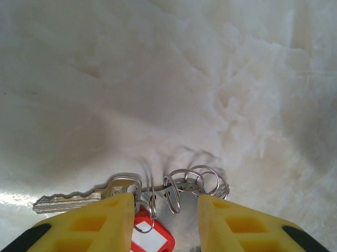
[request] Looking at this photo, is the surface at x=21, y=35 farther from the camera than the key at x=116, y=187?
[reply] No.
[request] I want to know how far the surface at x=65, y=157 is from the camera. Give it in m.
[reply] ~0.098 m.
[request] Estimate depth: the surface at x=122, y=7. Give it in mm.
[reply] ~93 mm.
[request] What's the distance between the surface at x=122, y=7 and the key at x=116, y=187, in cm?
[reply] ~9.0 cm.
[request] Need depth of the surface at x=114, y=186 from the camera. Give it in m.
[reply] ~0.114 m.
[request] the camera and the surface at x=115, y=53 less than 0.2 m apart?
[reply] Yes.
